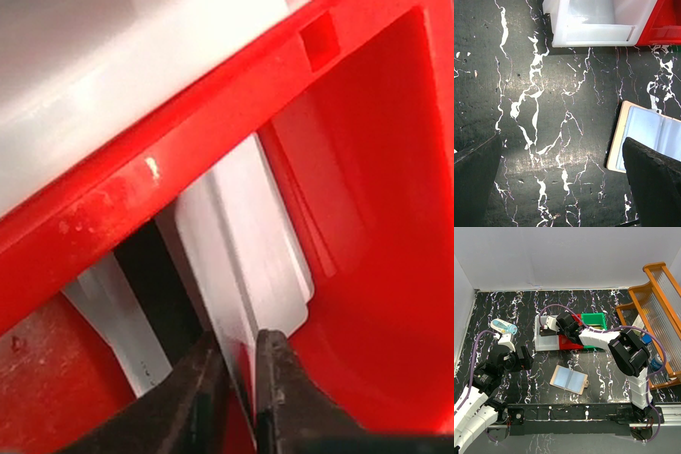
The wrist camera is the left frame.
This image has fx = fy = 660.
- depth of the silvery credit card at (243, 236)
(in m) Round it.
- 0.17 m
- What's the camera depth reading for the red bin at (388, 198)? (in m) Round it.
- 0.15 m
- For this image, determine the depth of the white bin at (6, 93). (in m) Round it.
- 0.08 m
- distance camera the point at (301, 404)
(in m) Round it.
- 0.09 m
